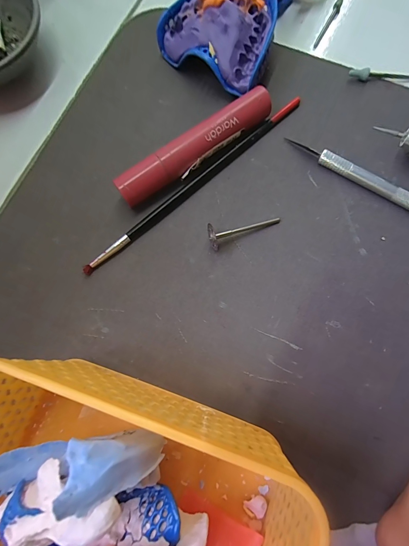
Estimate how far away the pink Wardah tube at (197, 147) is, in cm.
16.0
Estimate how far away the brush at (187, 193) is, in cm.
16.3
